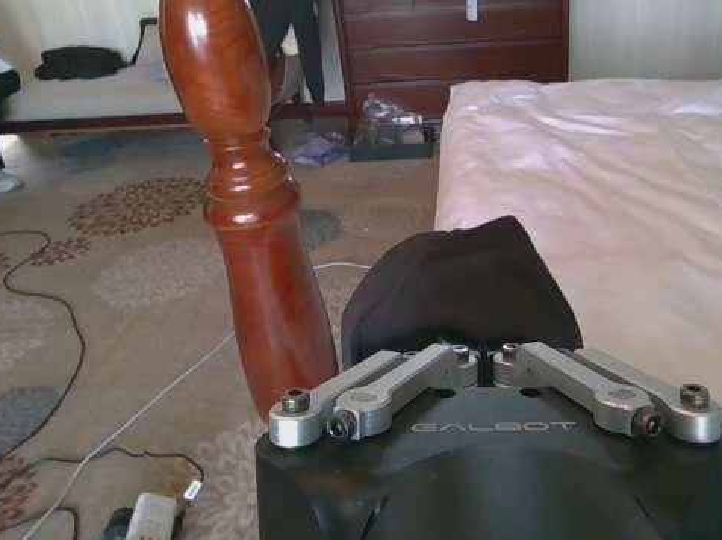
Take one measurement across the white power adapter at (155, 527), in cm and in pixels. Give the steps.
True size ≈ 7.5 cm
Edges: (130, 523), (172, 530)
Apparent size = √((172 - 130)² + (530 - 523)²) = 43 px
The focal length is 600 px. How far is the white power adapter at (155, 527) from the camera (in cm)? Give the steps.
Distance = focal length · true size / apparent size = 600 · 7.5 / 43 = 104.7 cm
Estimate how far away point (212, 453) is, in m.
1.348
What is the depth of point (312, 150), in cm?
291.6
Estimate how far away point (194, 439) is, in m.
1.383
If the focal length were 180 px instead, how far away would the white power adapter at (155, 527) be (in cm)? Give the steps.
Distance = focal length · true size / apparent size = 180 · 7.5 / 43 = 31.4 cm
